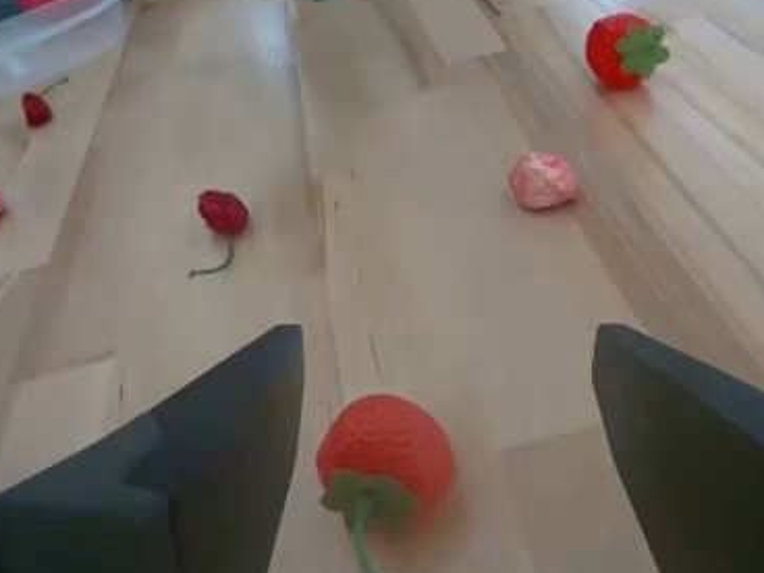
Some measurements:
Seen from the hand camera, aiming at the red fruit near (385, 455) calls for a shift down.
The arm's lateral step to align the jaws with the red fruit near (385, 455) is 1.3 centimeters left.
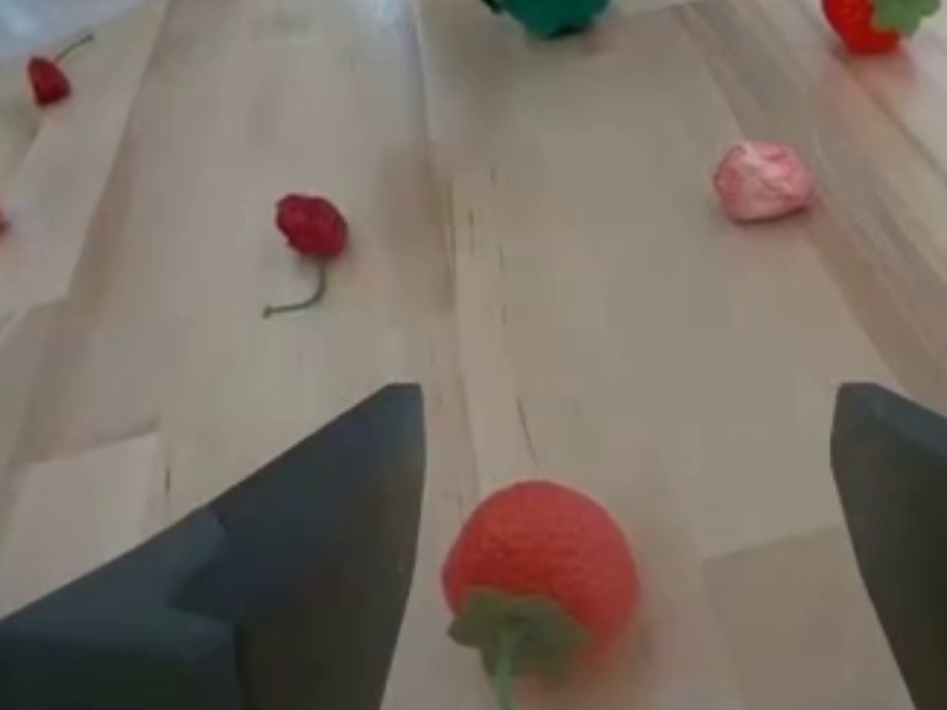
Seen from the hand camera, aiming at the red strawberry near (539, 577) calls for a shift down.
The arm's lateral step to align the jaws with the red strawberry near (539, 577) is 1.3 centimeters left.
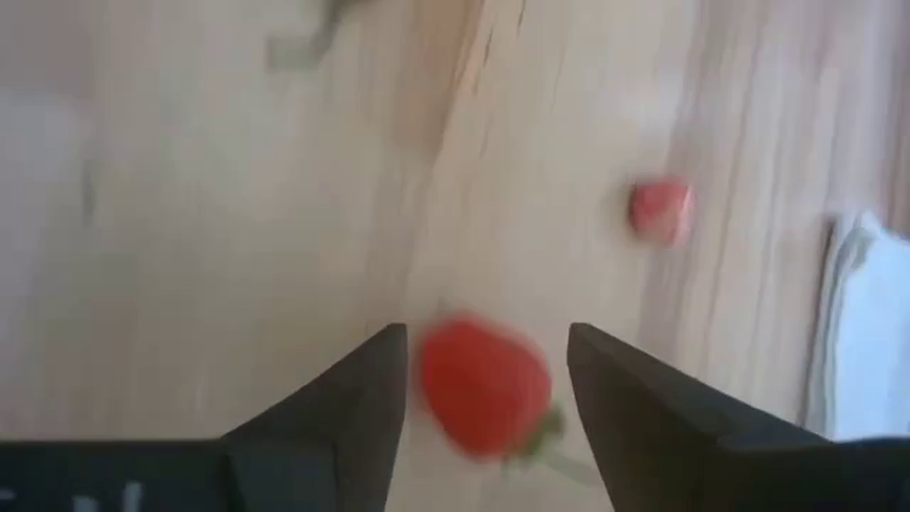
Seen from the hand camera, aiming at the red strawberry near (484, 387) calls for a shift down.
